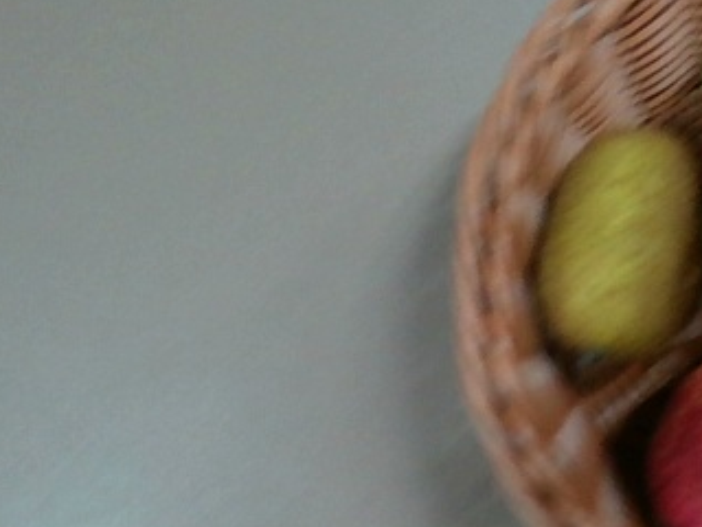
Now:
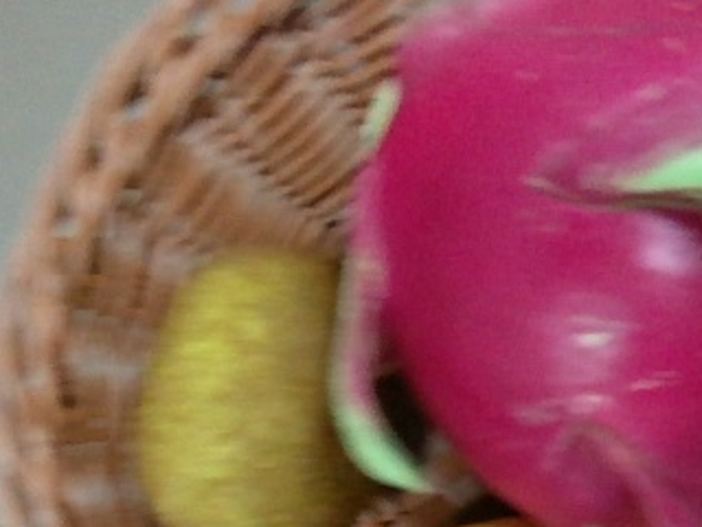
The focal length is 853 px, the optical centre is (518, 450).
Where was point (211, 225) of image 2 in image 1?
[594, 109]
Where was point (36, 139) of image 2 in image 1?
[419, 29]
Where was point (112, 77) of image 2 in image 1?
out of view
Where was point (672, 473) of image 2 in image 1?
out of view
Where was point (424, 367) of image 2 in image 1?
out of view
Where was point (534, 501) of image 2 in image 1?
out of view
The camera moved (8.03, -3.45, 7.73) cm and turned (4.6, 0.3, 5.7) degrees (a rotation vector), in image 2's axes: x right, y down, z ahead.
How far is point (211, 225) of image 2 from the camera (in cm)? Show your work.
Match in image 1: (594, 109)
Lens distortion: small
Corrected for the turn = (594, 109) rotated by (-4.6, -0.3, -5.7) degrees = (558, 181)
Parallax in x = 558 - 211 = 347 px
Pixels from centre = 558 - 518 = 40 px
Depth = (focal length × move right - pixels from centre × move ahead) / parallax = (853 × 8.03 - 40 × 7.73) / 347 = (6849.59 - 309.2) / 347 = 6540.39 / 347 = 18.8 cm
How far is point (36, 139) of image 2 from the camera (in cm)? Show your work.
Match in image 1: (419, 29)
Lens distortion: small
Corrected for the turn = (419, 29) rotated by (-4.6, -0.3, -5.7) degrees = (381, 122)
Parallax in x = 381 - 36 = 345 px
Pixels from centre = 381 - 518 = -137 px
Depth = (focal length × move right - pixels from centre × move ahead) / parallax = (853 × 8.03 - (-137) × 7.73) / 345 = (6849.59 - (-1059.01)) / 345 = 7908.6 / 345 = 22.9 cm
